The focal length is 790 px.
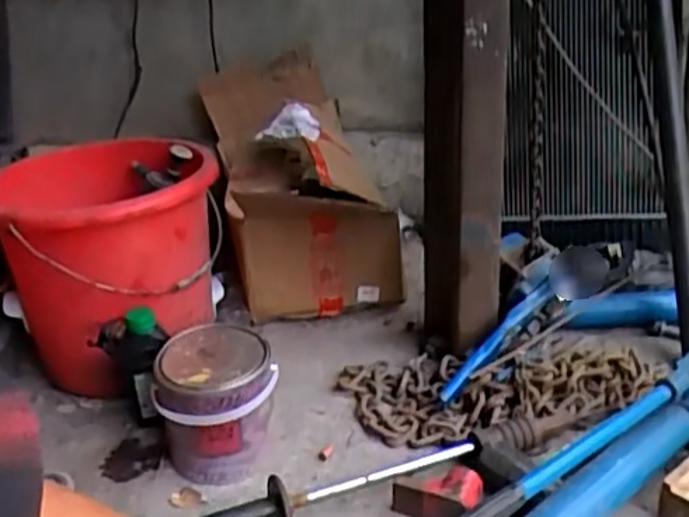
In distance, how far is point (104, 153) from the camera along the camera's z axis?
1410mm

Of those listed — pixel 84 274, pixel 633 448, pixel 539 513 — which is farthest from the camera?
pixel 84 274

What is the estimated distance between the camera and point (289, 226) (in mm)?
1360

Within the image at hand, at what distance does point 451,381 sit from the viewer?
1179 mm

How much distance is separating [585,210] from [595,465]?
0.734m

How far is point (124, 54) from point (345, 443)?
101.1 cm

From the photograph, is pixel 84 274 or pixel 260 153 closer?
pixel 84 274

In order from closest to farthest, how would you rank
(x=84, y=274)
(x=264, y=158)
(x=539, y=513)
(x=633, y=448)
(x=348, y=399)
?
1. (x=539, y=513)
2. (x=633, y=448)
3. (x=84, y=274)
4. (x=348, y=399)
5. (x=264, y=158)

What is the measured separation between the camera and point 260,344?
3.746 ft

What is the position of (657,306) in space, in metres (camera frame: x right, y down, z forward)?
(0.532, 0.082, 1.339)

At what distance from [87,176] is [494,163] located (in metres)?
0.714

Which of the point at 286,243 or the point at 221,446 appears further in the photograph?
the point at 286,243

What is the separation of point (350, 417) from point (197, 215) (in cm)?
39.5

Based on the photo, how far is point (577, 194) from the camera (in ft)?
5.243

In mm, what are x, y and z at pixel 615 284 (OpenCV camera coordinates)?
(469, 44, 1361)

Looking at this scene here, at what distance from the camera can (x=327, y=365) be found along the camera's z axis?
52.69 inches

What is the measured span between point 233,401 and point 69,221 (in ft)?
1.142

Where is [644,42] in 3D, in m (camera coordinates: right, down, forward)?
(0.528, -0.379, 1.367)

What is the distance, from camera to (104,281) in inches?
45.66

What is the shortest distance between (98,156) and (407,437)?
28.79 inches

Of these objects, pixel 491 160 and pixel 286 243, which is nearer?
pixel 491 160

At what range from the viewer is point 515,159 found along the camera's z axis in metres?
1.448

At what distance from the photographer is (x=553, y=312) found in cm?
125.4
